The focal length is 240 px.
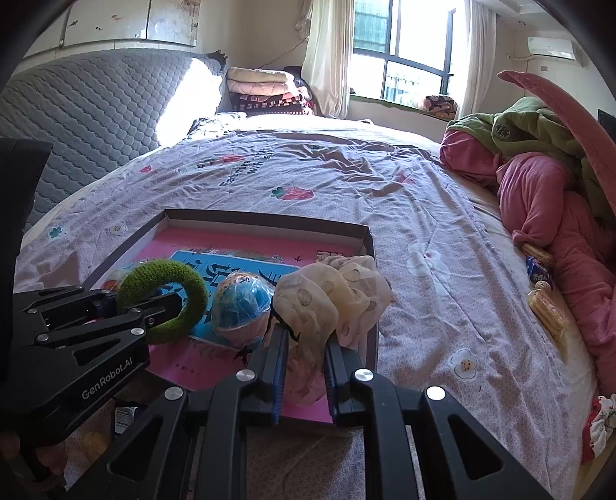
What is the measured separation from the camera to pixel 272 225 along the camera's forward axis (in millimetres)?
294

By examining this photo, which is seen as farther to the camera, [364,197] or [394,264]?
[364,197]

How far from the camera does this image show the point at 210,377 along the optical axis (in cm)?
15.4

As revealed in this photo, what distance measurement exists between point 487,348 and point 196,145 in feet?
2.91

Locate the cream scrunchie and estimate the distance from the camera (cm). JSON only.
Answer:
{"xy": [331, 300], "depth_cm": 10.4}

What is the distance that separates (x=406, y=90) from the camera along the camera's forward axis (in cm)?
235.8

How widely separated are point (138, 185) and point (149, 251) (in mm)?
299

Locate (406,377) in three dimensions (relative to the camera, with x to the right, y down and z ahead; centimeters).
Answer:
(8.0, 8.6, 16.2)

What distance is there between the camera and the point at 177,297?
0.15 meters

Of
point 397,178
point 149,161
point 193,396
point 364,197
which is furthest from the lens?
point 149,161

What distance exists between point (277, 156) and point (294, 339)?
562 millimetres

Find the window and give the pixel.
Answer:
[404, 54]

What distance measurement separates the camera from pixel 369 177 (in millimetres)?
477

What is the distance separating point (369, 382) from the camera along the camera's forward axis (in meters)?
0.07

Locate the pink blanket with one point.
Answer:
(558, 215)

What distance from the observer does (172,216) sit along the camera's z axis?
312 millimetres

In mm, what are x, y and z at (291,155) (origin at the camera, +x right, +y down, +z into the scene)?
(-38, -297, 569)

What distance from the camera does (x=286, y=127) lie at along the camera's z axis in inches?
35.61

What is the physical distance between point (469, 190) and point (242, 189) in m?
0.60

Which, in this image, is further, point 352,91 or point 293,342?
point 352,91
